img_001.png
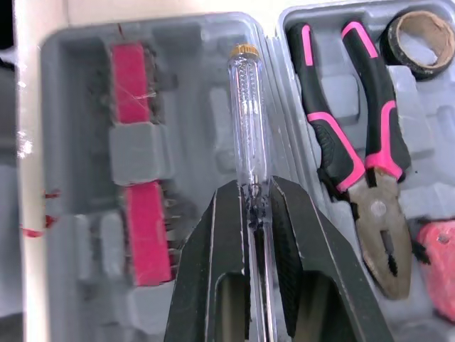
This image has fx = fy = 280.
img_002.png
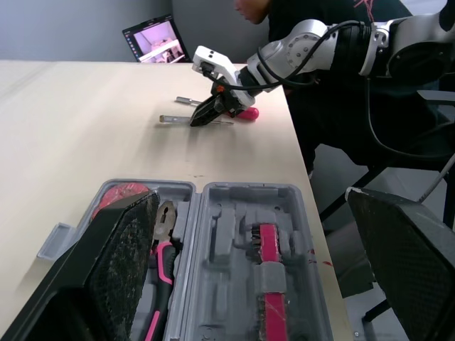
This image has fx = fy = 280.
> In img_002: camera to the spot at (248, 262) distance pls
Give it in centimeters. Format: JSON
{"result_cm": 27.1}
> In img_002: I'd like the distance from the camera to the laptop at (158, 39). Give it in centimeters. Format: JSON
{"result_cm": 98.5}
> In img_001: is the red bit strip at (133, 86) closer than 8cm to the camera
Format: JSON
{"result": false}
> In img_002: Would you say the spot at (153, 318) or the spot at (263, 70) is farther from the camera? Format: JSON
{"result": "spot at (263, 70)"}
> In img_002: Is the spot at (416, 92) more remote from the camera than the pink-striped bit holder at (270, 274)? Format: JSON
{"result": true}
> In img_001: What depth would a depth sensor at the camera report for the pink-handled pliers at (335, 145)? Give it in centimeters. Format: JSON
{"result_cm": 14.1}
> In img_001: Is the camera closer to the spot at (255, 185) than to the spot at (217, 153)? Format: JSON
{"result": true}
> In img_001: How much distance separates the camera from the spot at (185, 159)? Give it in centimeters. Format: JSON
{"result_cm": 15.1}
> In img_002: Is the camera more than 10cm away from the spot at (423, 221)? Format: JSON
{"result": false}
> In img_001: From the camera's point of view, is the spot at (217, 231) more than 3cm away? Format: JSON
{"result": true}
